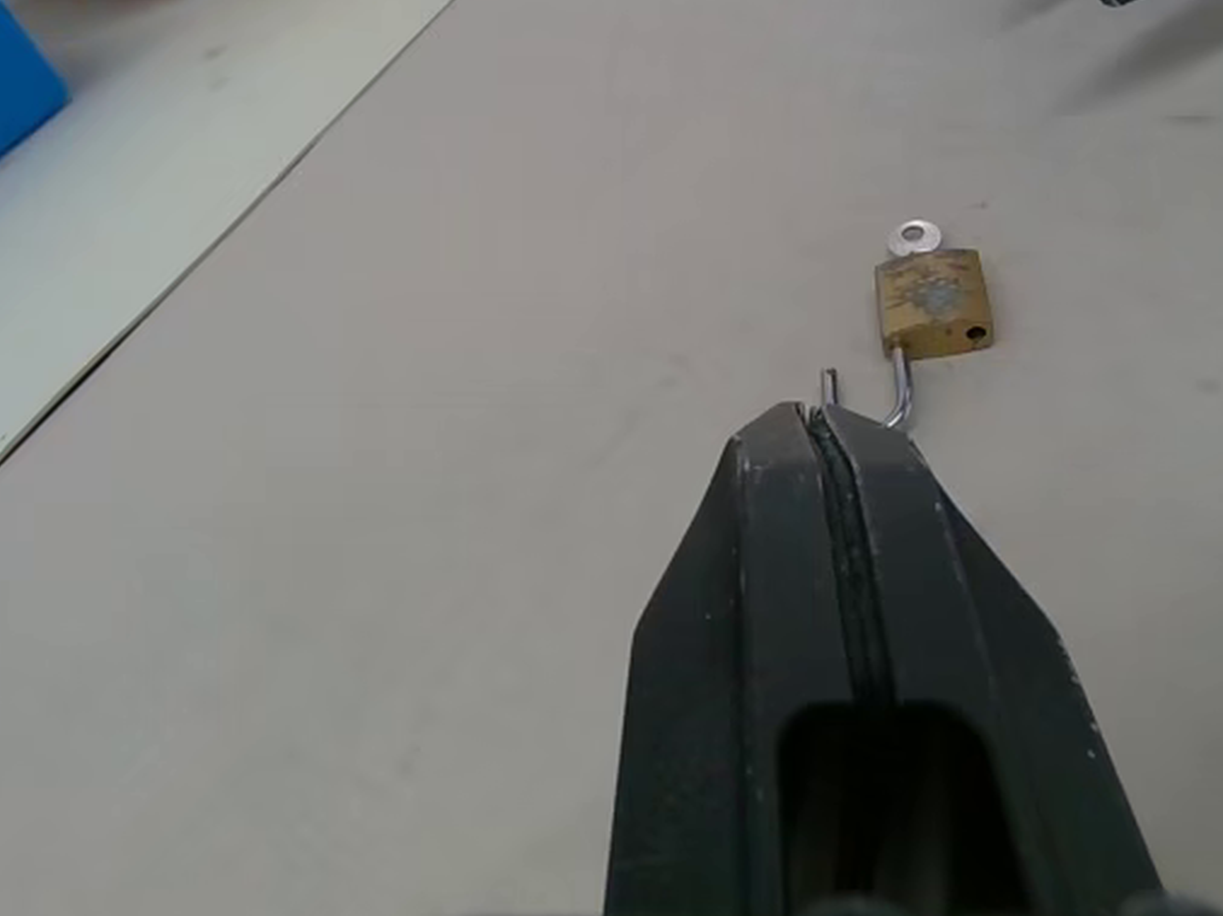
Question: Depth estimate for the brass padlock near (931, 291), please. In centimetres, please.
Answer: 21.1 centimetres

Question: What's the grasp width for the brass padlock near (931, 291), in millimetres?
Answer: 23 millimetres

